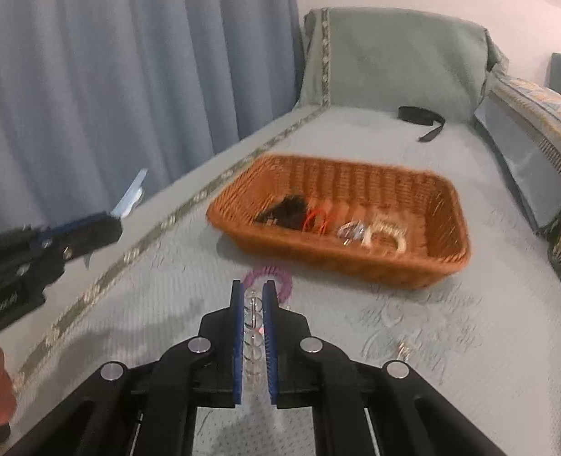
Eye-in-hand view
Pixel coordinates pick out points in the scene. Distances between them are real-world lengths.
The vector from the spot at (x=141, y=384) to the spot at (x=491, y=198) has a length of 0.589 m.
The camera sees the spot at (x=187, y=226) at a depth of 0.416 m.
Going straight from the spot at (x=47, y=84) to the spot at (x=293, y=16) covers 1.108 m.
Of the spot at (x=47, y=84) and the spot at (x=491, y=198), the camera is farther from the spot at (x=491, y=198).
Relative to the camera, the spot at (x=209, y=174) sits at a depth of 0.580 m.
The range from the camera to the spot at (x=141, y=384) is 0.062 m.
Seen from the camera, of the spot at (x=394, y=186) and the spot at (x=293, y=16) the further one is the spot at (x=293, y=16).
